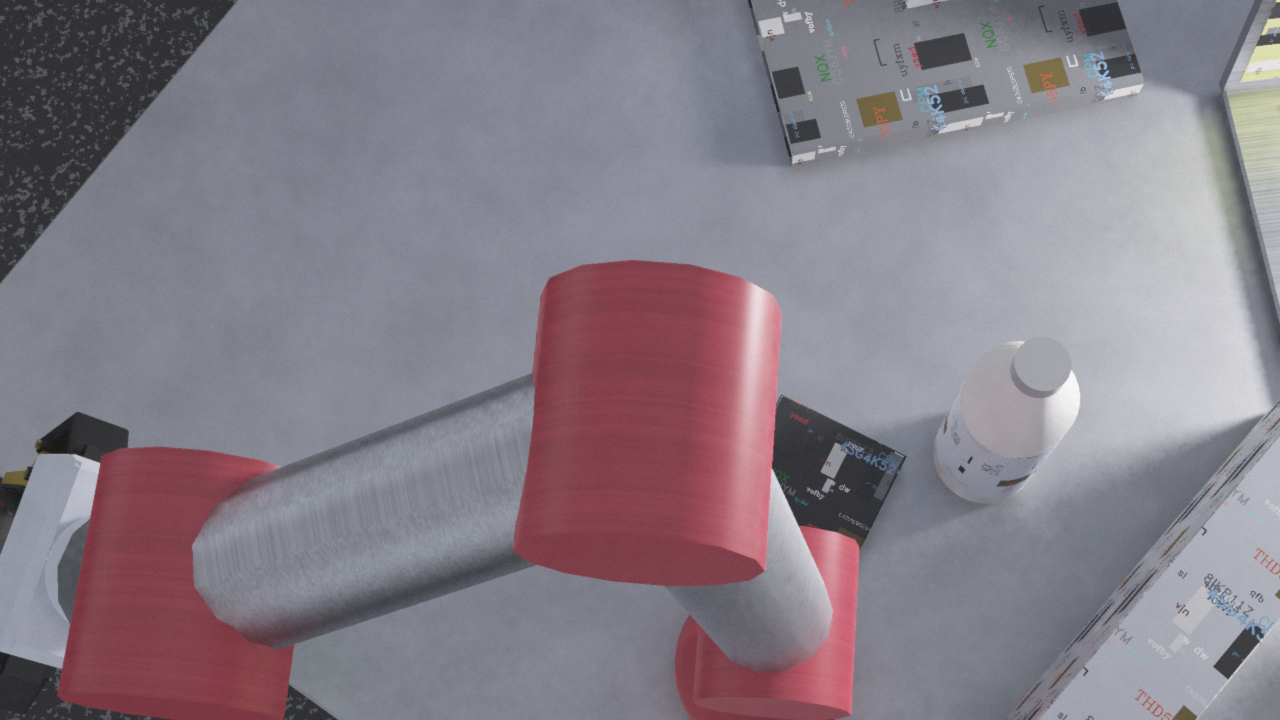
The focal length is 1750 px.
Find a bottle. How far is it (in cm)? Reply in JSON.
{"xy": [1007, 419], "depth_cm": 95.2}
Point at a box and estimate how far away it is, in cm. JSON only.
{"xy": [830, 471], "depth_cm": 106.7}
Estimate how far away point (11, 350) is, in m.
1.13
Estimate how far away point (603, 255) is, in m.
1.14
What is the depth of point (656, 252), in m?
1.14
